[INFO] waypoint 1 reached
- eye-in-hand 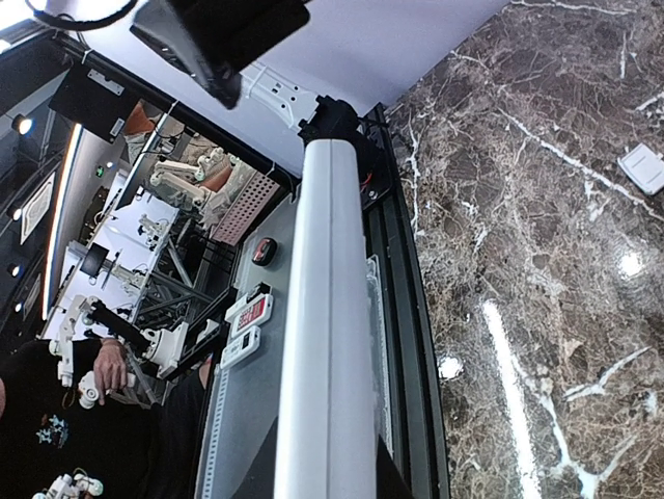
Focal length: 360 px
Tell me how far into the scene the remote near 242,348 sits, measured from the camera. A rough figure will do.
roughly 25 inches

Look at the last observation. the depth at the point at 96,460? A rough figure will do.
roughly 27 inches

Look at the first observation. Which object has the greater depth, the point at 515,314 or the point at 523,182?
the point at 523,182

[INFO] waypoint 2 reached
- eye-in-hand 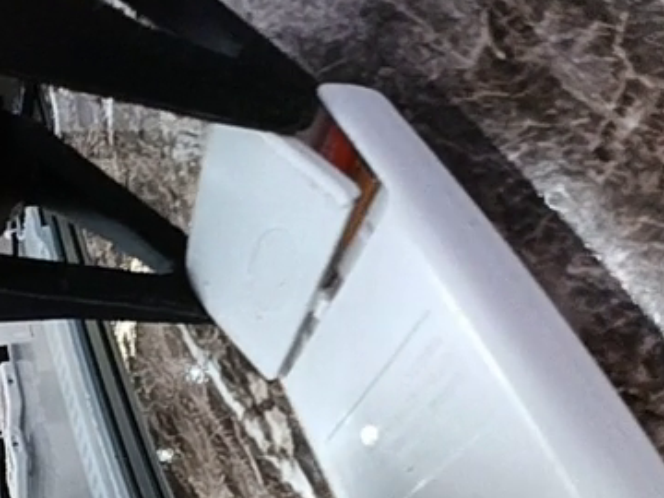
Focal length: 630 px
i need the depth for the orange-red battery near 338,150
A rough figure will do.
roughly 4 inches

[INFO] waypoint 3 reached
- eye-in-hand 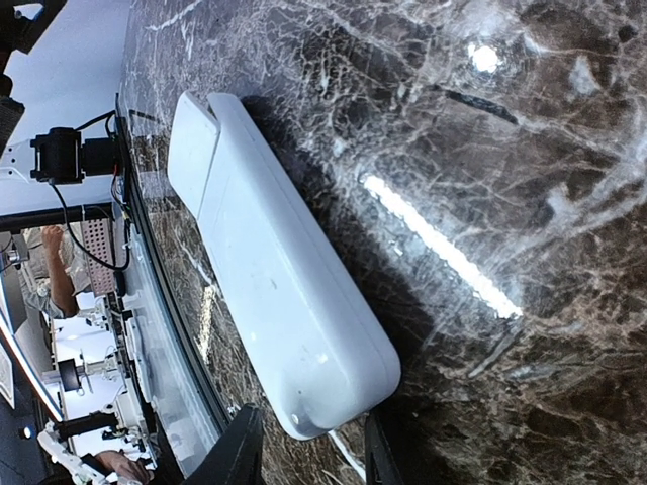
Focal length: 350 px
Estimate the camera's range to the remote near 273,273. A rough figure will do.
roughly 4 inches

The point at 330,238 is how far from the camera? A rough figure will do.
roughly 4 inches

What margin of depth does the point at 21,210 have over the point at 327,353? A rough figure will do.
roughly 21 inches

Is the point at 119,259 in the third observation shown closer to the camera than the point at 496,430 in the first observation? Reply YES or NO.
NO

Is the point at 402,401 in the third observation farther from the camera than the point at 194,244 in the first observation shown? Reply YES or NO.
NO

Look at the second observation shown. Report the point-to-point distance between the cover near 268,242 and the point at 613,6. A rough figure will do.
roughly 3 inches

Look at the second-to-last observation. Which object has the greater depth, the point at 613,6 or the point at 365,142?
the point at 365,142

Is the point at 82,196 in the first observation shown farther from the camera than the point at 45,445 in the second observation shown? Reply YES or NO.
YES

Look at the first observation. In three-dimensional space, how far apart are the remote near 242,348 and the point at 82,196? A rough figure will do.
roughly 225 inches

